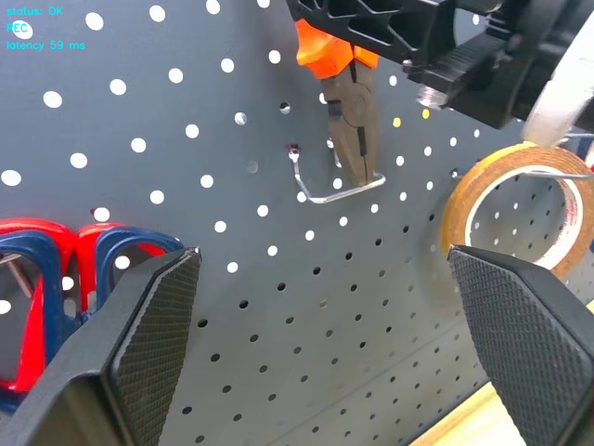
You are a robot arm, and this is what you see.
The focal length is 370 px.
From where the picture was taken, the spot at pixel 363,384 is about 27 centimetres away.
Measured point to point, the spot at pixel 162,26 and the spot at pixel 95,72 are 3 centimetres apart.
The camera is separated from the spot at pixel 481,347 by 9 centimetres.
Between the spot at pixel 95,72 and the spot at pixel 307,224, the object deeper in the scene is the spot at pixel 307,224.
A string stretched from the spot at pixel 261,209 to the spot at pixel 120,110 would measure 8 centimetres.
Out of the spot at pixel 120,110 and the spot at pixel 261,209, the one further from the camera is the spot at pixel 261,209.
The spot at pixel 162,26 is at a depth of 14 centimetres.
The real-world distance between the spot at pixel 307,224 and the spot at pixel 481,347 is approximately 12 centimetres.
